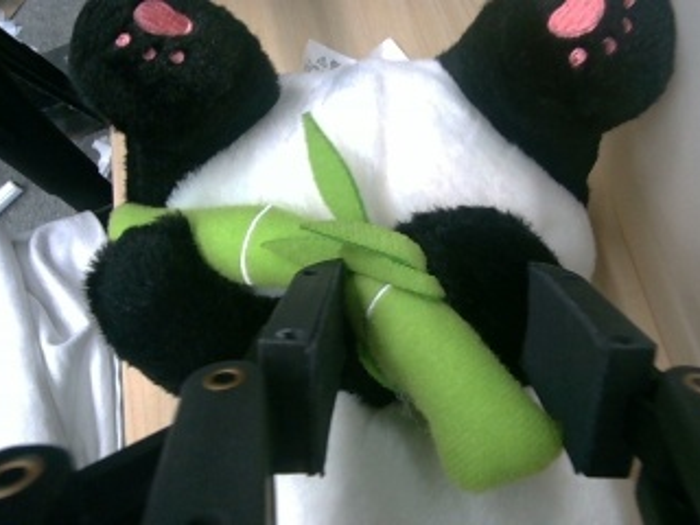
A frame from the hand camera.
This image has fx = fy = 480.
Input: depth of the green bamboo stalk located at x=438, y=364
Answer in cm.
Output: 10.1 centimeters
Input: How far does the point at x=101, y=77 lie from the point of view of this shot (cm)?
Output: 11.2 centimeters
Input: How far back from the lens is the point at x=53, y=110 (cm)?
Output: 131.4 centimeters
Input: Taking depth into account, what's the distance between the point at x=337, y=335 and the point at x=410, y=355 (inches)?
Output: 0.9 inches
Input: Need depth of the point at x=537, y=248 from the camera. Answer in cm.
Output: 11.6 centimeters
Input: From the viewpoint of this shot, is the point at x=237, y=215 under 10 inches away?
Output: Yes
